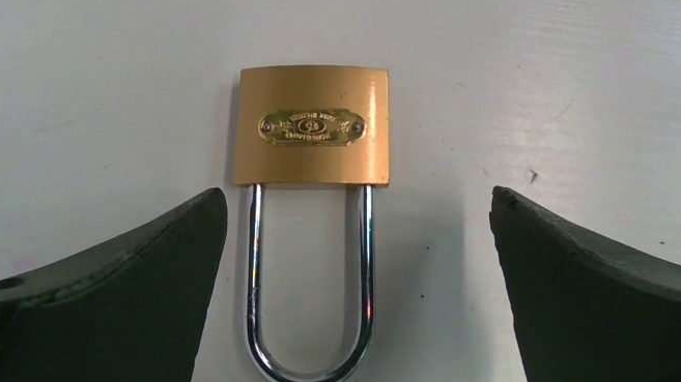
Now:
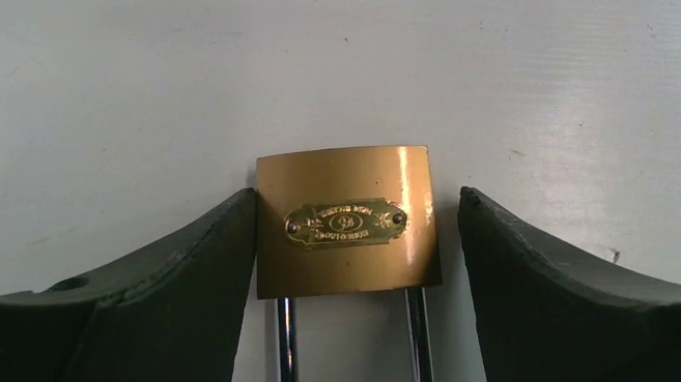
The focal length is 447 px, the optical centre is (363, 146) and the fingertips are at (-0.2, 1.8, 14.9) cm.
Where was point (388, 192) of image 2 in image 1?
[350, 104]
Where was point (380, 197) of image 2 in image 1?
[344, 108]
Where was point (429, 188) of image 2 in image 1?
[386, 105]
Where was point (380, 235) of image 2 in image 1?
[340, 138]
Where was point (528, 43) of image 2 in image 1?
out of view
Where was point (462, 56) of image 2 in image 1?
out of view
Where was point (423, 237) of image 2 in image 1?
[378, 145]
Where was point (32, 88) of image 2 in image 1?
out of view
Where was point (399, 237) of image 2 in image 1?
[356, 142]
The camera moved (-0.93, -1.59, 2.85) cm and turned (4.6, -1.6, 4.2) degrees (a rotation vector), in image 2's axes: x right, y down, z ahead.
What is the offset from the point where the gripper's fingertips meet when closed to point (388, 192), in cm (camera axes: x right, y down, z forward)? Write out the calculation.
In image 1: (350, 104)
Lens distortion: small
Corrected for the turn = (350, 104) rotated by (-4.6, 1.6, -4.2) degrees = (361, 141)
Disparity in y = 141 − 192 = -51 px
Pixels from centre = 141 − 146 = -5 px
Depth = (focal length × move down − pixels from centre × move ahead) / disparity = (447 × (-1.59) − (-5) × 2.85) / (-51) = (-710.73 − (-14.25)) / (-51) = -696.48 / (-51) = 13.7 cm
Right of the camera = (x − centre x) × depth / focal length = (388 − 363) × 13.7 / 447 = 0.8 cm
Down from the camera = (y − centre y) × depth / focal length = (192 − 146) × 13.7 / 447 = 1.4 cm
Offset = (right, down, depth) − fingertips = (0.8, 1.4, 13.7) − (-0.2, 1.8, 14.9) = (1.0, -0.4, -1.2) cm
Between the fingers? maybe
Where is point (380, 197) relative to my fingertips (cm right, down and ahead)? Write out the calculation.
In image 1: (344, 108)
Lens distortion: small
Corrected for the turn = (344, 108) rotated by (-4.6, 1.6, -4.2) degrees = (355, 145)
Disparity in y = 145 − 197 = -52 px
Pixels from centre = 145 − 146 = -1 px
Depth = (focal length × move down − pixels from centre × move ahead) / disparity = (447 × (-1.59) − (-1) × 2.85) / (-52) = (-710.73 − (-2.85)) / (-52) = -707.88 / (-52) = 13.6 cm
Right of the camera = (x − centre x) × depth / focal length = (380 − 363) × 13.6 / 447 = 0.5 cm
Down from the camera = (y − centre y) × depth / focal length = (197 − 146) × 13.6 / 447 = 1.6 cm
Offset = (right, down, depth) − fingertips = (0.5, 1.6, 13.6) − (-0.2, 1.8, 14.9) = (0.7, -0.2, -1.3) cm
Between the fingers? maybe
